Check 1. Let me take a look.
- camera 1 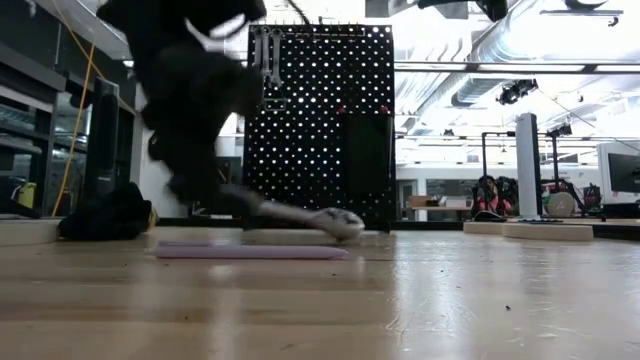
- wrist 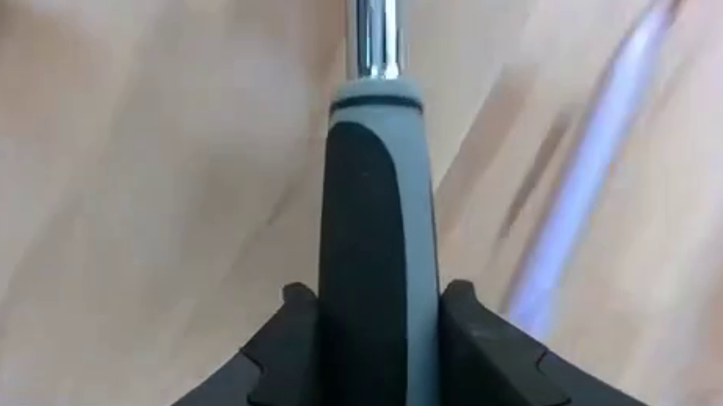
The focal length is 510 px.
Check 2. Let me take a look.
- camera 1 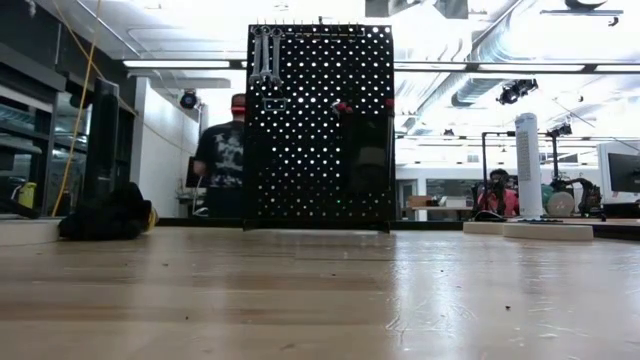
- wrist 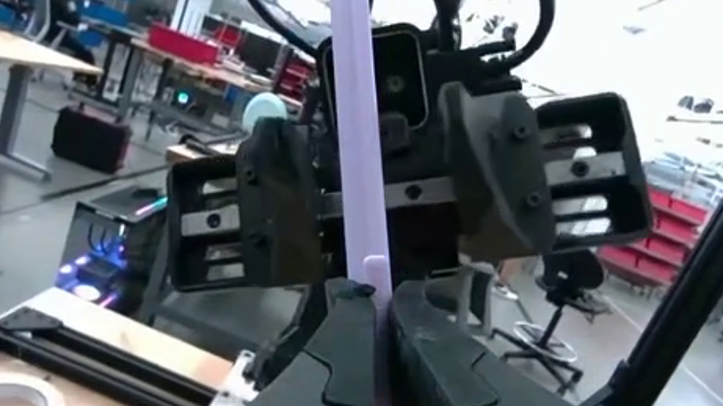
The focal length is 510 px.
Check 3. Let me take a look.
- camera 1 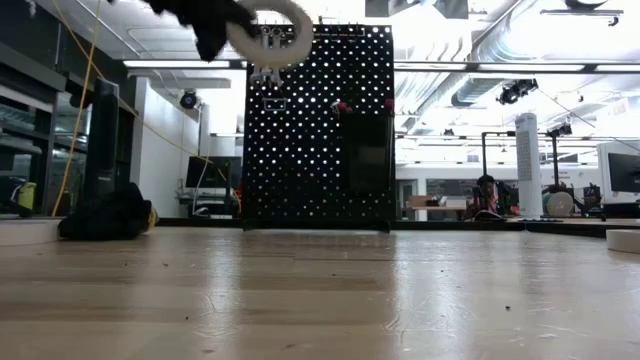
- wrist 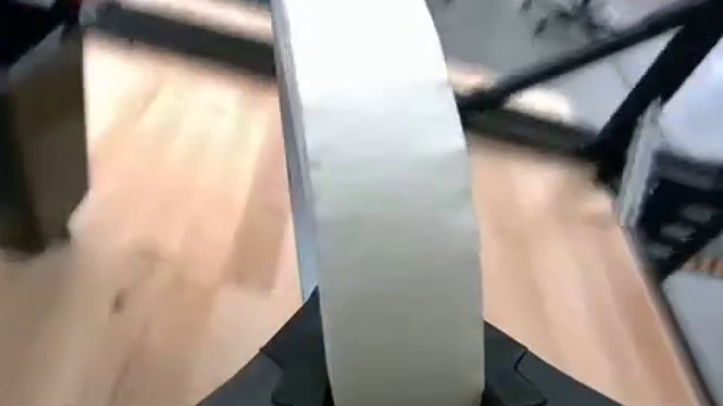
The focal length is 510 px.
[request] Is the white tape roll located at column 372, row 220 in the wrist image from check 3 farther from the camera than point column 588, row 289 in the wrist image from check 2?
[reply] Nope
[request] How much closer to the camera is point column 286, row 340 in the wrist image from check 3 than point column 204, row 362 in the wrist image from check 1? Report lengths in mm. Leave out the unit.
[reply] 59
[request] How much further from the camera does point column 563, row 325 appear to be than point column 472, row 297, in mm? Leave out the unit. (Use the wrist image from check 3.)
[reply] 431
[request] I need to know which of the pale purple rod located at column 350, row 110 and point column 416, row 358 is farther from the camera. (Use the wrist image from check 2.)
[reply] pale purple rod located at column 350, row 110
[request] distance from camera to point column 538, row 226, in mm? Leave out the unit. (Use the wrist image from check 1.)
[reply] 159
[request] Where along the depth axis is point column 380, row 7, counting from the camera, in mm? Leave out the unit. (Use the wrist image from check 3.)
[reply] 72
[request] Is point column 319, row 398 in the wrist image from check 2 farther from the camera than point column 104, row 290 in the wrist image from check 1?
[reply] Nope
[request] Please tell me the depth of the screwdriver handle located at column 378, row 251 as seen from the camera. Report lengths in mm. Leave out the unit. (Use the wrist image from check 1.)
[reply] 88
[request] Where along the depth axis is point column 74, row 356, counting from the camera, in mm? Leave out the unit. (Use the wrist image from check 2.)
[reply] 635
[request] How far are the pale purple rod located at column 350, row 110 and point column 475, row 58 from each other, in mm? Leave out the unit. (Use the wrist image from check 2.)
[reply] 134
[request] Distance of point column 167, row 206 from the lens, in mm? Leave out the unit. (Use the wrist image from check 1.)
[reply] 133
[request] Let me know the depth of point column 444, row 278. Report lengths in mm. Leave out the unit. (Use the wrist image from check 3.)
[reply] 62
